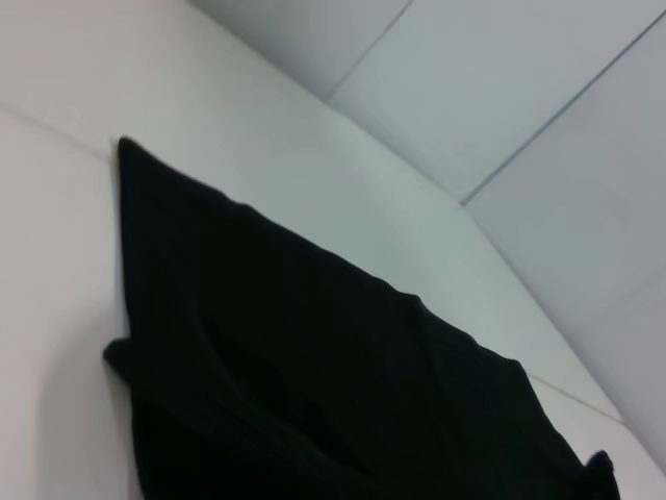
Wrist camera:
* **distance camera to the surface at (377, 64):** 111.0 centimeters
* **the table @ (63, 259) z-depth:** 31.7 centimeters
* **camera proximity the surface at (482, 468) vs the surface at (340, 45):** The surface at (482, 468)
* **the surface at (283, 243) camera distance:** 50.4 centimeters
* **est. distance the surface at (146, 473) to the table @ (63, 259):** 11.9 centimeters
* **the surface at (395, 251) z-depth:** 75.4 centimeters
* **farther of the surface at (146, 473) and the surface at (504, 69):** The surface at (504, 69)
